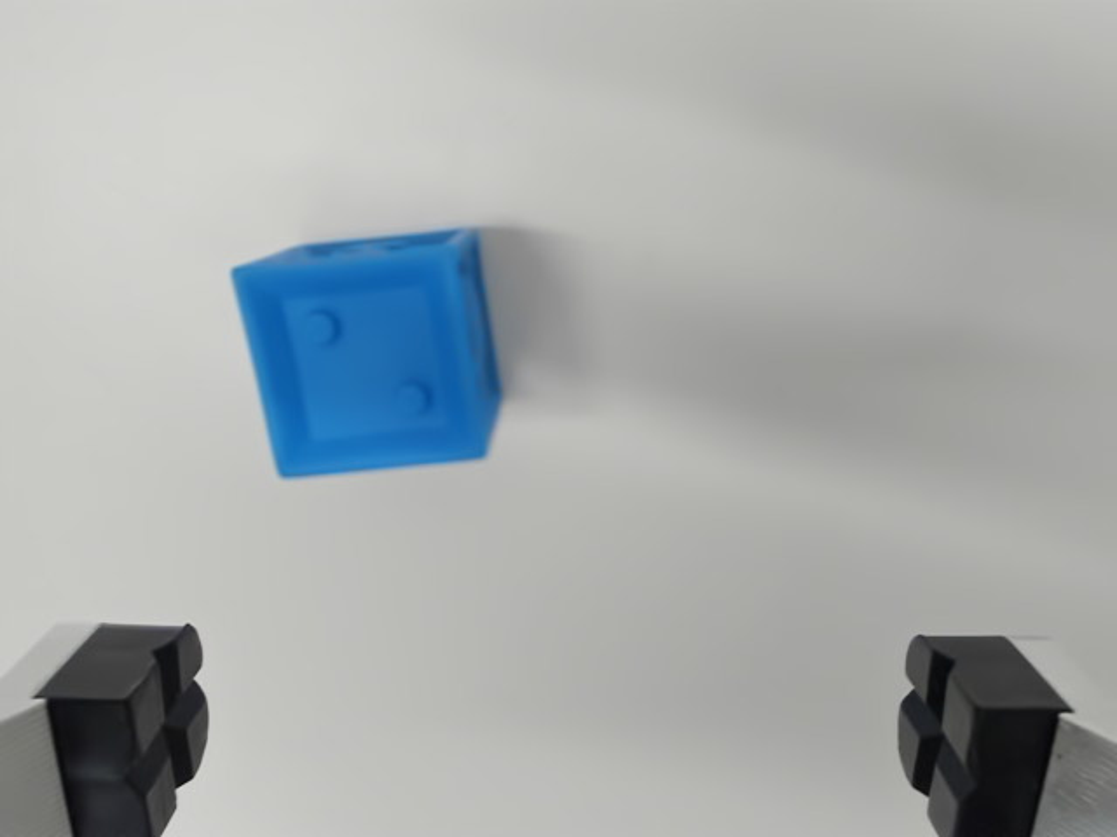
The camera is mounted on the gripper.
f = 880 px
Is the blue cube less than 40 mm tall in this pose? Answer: no
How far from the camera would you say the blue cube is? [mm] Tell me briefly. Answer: Maybe 215 mm.
